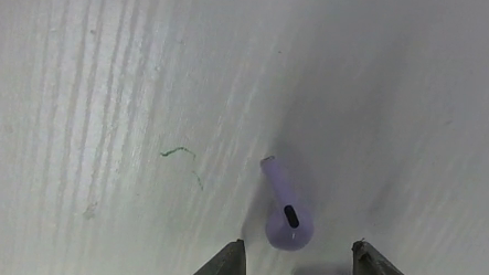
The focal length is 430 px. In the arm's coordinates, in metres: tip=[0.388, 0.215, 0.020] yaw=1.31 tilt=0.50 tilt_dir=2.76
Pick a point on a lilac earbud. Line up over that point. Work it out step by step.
Lilac earbud: pixel (288, 226)
Where the gripper would land: (298, 242)
Error right in the picture ~ -0.004 m
Error up in the picture ~ 0.006 m
Picture right, in the arm's axes = (cos(yaw), sin(yaw)) = (cos(1.31), sin(1.31)) = (0.258, 0.966)
Picture up, in the arm's axes = (-sin(yaw), cos(yaw)) = (-0.966, 0.258)
Move = error right * picture right + error up * picture up = -0.004 * (0.258, 0.966) + 0.006 * (-0.966, 0.258) = (-0.007, -0.002) m
New position = tip + move = (0.388, 0.215) + (-0.007, -0.002) = (0.381, 0.213) m
Length of the move = sqrt((-0.007)**2 + (-0.002)**2) = 0.007 m
Lined up before moving (within 0.02 m)? 0.007 < 0.02, so yes
